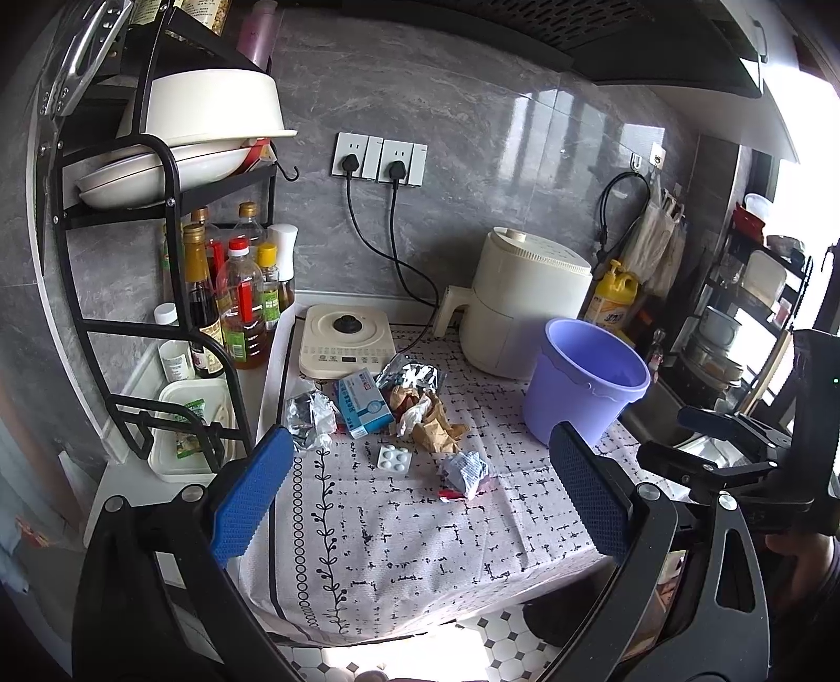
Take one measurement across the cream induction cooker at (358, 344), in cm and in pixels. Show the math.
Physical size ≈ 17.2 cm
Edge pixels: (301, 340), (395, 347)
Size in pixels = sqrt((395 - 301)^2 + (347 - 340)^2) = 94 px
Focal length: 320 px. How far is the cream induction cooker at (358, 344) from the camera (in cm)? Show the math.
Distance = focal length * physical size / size in pixels = 320 * 17.2 / 94 = 58.6 cm
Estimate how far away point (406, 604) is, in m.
0.258
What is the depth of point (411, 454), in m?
0.402
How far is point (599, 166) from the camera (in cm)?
63.0
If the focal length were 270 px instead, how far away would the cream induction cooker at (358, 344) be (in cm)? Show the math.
Distance = focal length * physical size / size in pixels = 270 * 17.2 / 94 = 49.4 cm
